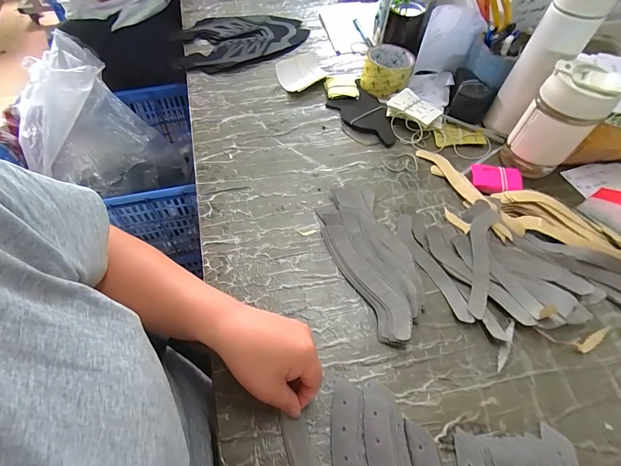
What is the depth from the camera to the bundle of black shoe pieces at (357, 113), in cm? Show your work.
Edges: (342, 97), (390, 147)
Actual size across the view: about 12.6 cm
Size in pixels = sqrt((390 - 342)^2 + (147 - 97)^2) = 69 px
Focal length: about 340 px
Distance from the camera = focal length * actual size / size in pixels = 340 * 12.6 / 69 = 62.1 cm
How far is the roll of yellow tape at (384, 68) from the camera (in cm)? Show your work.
Edges: (393, 44), (379, 98)
Actual size across the view: about 10.7 cm
Size in pixels = sqrt((393 - 379)^2 + (98 - 44)^2) = 56 px
Distance from the camera = focal length * actual size / size in pixels = 340 * 10.7 / 56 = 65.0 cm
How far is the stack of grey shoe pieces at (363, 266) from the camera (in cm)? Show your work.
Edges: (331, 190), (411, 330)
Actual size across the view: about 21.4 cm
Size in pixels = sqrt((411 - 331)^2 + (330 - 190)^2) = 161 px
Distance from the camera = focal length * actual size / size in pixels = 340 * 21.4 / 161 = 45.2 cm
